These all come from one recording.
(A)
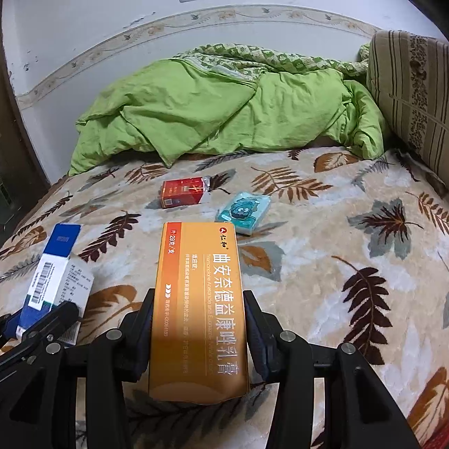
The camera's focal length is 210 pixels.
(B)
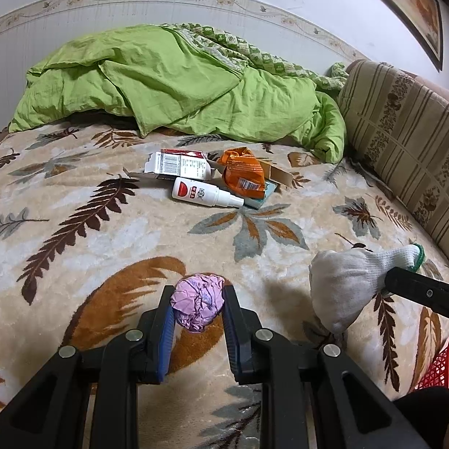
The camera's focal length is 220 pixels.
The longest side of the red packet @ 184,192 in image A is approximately 89 millimeters.
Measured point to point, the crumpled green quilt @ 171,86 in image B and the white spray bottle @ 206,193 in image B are 338 millimeters apart.
